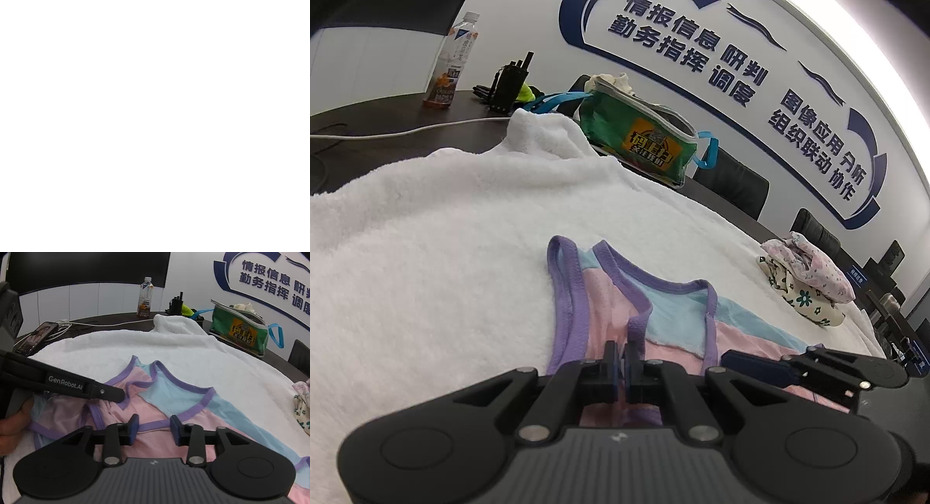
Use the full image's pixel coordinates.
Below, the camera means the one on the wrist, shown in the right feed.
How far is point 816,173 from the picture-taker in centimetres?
232.0

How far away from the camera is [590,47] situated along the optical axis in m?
1.862

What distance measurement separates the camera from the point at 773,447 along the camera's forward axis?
0.162 ft

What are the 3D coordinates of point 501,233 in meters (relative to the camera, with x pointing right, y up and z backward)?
(-0.093, 0.037, -0.211)

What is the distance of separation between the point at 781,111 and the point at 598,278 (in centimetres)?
285.6

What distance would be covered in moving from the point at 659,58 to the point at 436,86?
2260 millimetres

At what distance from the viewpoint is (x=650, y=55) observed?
1.897m

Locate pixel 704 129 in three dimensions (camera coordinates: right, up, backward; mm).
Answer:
(752, 1340, -2244)

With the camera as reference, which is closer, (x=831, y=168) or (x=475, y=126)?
(x=475, y=126)

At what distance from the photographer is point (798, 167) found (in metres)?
2.319

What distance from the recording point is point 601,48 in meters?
1.870

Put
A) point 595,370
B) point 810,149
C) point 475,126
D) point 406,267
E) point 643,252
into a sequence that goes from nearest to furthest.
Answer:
1. point 595,370
2. point 406,267
3. point 643,252
4. point 475,126
5. point 810,149

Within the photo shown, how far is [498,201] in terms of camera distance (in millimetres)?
243

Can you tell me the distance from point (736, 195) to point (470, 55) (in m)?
2.631

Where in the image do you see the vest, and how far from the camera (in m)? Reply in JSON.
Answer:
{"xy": [670, 310], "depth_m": 0.241}

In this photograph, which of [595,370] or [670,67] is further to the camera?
[670,67]

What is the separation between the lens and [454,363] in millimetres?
118

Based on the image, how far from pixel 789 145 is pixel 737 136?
563 millimetres
